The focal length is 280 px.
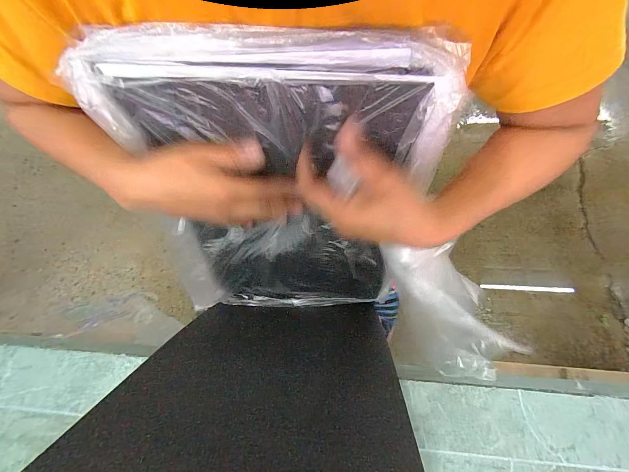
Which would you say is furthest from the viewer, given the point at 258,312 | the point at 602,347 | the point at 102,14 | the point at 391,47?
the point at 602,347

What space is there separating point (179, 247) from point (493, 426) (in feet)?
4.107

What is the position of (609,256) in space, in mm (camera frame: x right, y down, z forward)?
(1450, 102, 1360)

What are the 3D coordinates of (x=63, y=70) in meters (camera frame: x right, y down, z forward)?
(-0.190, -0.125, 0.210)

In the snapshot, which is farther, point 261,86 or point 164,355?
point 164,355

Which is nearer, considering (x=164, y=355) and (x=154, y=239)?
(x=164, y=355)

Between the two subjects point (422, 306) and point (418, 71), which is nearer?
point (418, 71)

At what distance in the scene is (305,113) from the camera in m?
0.215

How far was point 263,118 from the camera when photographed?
0.735 ft

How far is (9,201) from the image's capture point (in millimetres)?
1144

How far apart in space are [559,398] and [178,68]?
0.471 m

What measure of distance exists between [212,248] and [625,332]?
1590 mm

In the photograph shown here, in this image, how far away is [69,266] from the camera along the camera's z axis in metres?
1.206

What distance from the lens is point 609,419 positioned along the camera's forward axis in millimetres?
285

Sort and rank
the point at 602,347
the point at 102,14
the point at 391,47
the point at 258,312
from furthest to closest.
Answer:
1. the point at 602,347
2. the point at 258,312
3. the point at 102,14
4. the point at 391,47

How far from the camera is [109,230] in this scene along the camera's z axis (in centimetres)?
140.7

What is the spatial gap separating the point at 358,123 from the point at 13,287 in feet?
4.988

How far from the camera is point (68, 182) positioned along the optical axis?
136.8 centimetres

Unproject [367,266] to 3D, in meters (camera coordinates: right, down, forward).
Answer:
(0.067, 0.039, 0.353)

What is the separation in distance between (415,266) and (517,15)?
20.7 cm

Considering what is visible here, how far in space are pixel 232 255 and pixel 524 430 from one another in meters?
0.374

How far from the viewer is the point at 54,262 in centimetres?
119.3

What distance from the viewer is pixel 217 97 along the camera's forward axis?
217mm
